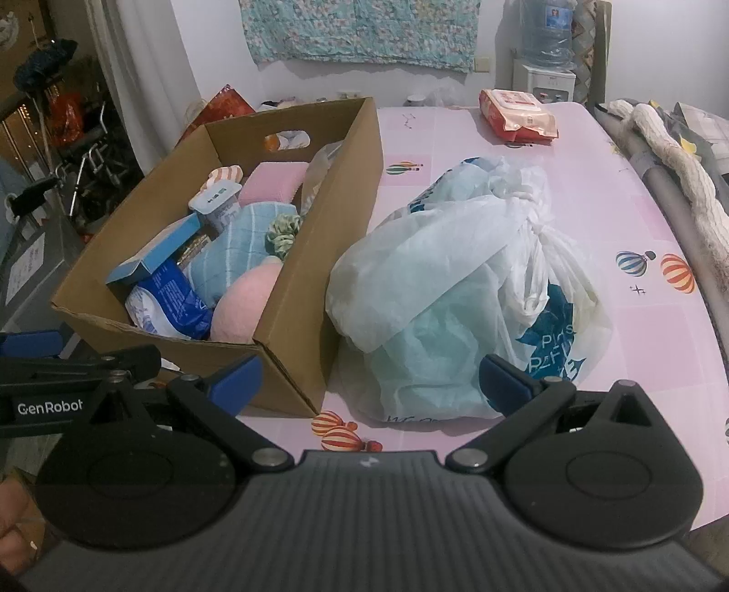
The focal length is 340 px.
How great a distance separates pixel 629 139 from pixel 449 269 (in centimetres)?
57.3

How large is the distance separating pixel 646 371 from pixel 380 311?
27.4 cm

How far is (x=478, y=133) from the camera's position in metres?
0.56

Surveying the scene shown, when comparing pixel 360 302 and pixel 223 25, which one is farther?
pixel 223 25

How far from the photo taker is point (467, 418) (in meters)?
0.25

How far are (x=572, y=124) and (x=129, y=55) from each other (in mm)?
1843

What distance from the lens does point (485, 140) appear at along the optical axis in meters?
0.54

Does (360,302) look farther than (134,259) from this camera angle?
No

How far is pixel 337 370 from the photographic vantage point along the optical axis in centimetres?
29.0

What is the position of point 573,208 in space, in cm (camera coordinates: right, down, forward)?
(27.7, -10.1, 39.4)

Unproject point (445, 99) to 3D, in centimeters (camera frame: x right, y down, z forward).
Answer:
(41.3, -97.8, 160.9)

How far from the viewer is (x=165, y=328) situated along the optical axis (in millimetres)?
300

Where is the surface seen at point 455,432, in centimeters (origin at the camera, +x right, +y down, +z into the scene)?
(6.8, 11.7, 24.2)

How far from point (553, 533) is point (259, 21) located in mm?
2285

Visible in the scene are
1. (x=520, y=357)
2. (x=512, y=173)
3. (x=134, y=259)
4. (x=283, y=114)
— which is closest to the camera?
(x=520, y=357)

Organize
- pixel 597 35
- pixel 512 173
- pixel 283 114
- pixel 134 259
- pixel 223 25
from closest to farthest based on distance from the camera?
pixel 512 173 < pixel 134 259 < pixel 283 114 < pixel 597 35 < pixel 223 25

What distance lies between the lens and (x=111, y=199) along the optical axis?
1578 mm

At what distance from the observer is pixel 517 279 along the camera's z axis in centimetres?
19.7

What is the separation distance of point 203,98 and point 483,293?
1.75 m

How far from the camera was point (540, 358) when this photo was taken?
199mm

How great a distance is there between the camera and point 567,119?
22.38 inches

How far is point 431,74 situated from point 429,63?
6.3cm
